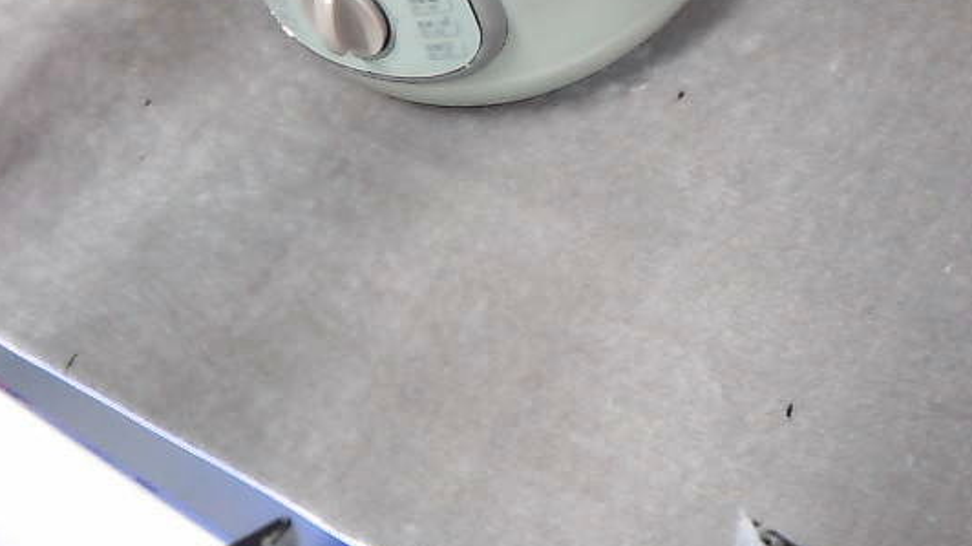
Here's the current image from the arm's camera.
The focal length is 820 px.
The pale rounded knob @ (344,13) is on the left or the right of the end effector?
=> Left!
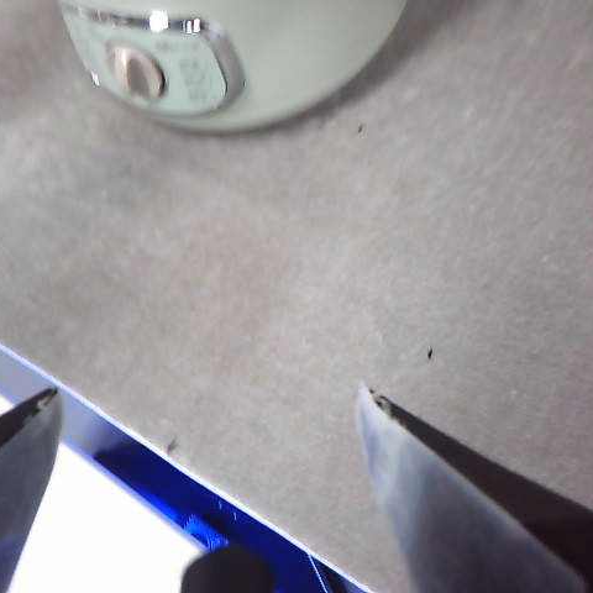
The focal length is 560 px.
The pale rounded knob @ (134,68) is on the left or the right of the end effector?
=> Left!
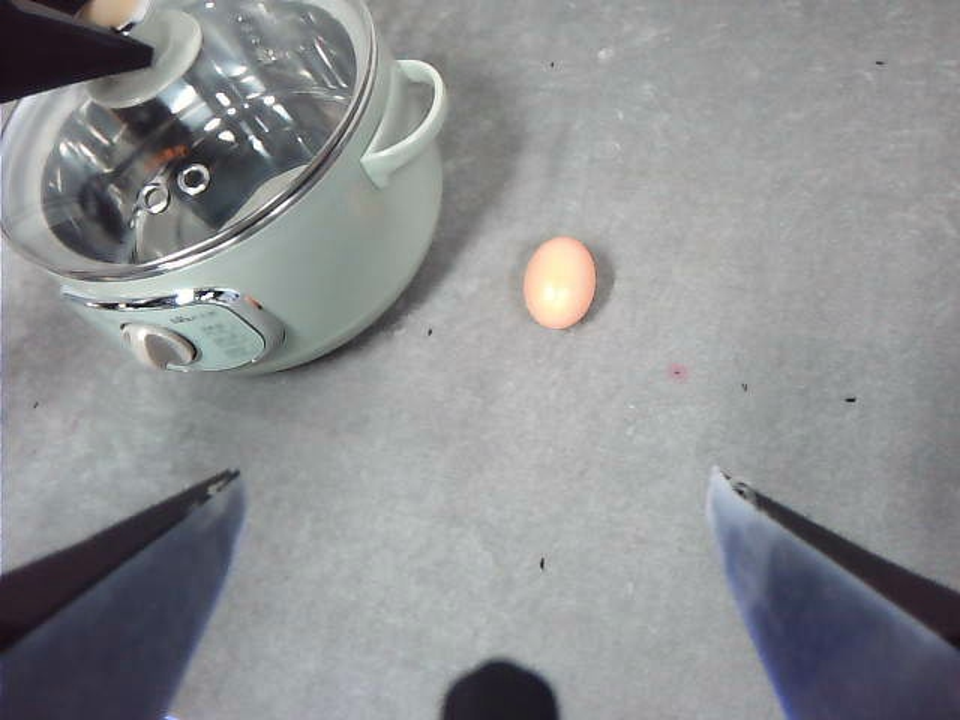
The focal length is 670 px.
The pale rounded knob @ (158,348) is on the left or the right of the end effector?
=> Left!
